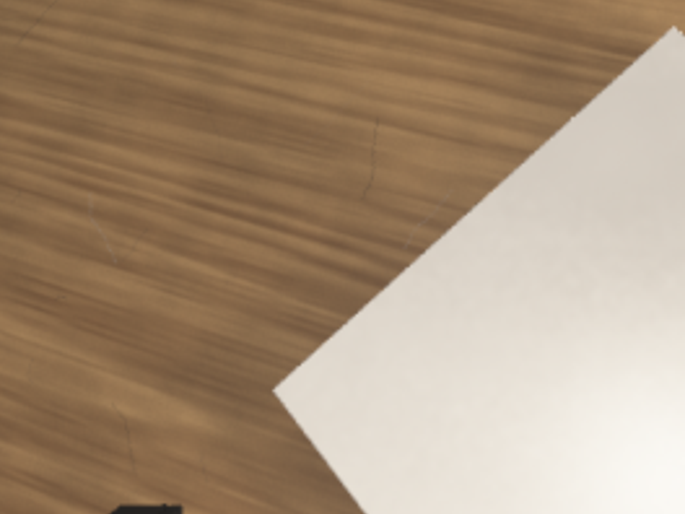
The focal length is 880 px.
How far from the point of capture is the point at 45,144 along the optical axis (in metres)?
0.360

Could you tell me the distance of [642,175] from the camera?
255 millimetres

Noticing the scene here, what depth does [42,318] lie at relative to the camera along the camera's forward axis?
0.340 metres

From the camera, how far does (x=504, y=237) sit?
0.266 metres

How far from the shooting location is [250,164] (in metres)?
0.327
